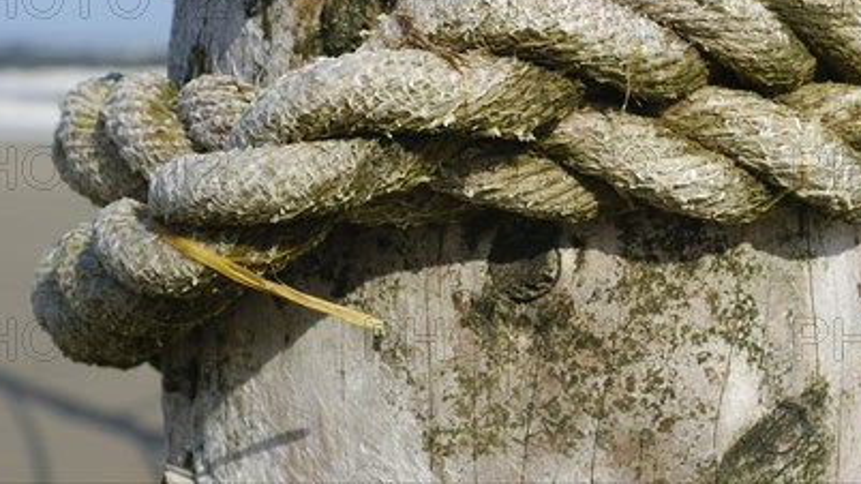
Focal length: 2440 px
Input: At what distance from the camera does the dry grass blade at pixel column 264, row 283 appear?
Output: 78.4 centimetres
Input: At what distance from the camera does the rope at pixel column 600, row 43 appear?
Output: 76.4 centimetres
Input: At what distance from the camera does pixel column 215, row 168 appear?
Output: 77.7 centimetres
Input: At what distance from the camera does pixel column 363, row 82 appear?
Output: 75.7 centimetres
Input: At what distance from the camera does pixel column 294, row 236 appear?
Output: 78.2 centimetres
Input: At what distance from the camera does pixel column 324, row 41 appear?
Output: 80.0 centimetres
